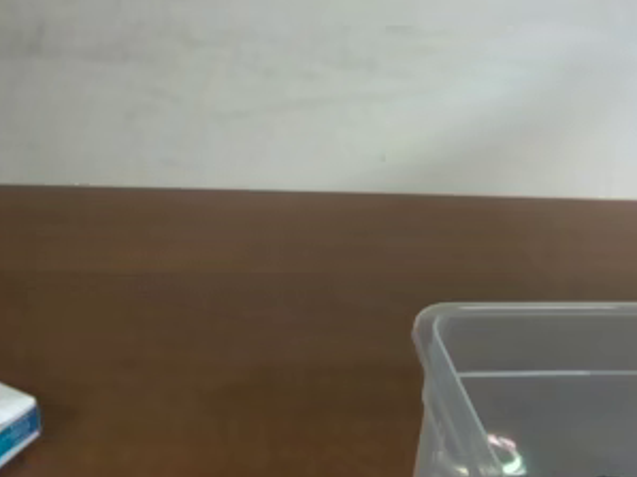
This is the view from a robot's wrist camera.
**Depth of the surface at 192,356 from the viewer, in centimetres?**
40.8 cm

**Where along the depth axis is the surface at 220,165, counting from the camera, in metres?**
0.636 m

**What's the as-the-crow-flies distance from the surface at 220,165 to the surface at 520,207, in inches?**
11.1 in

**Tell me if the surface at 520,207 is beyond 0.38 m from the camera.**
yep

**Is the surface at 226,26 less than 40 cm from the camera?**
nope

